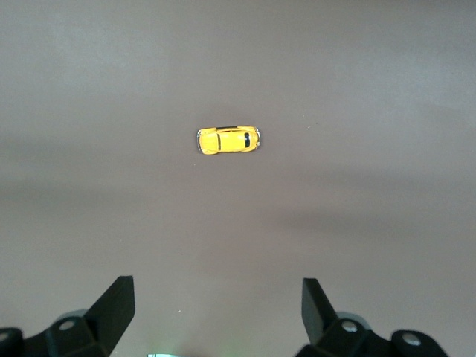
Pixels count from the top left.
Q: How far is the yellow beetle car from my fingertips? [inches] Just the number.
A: 14.1
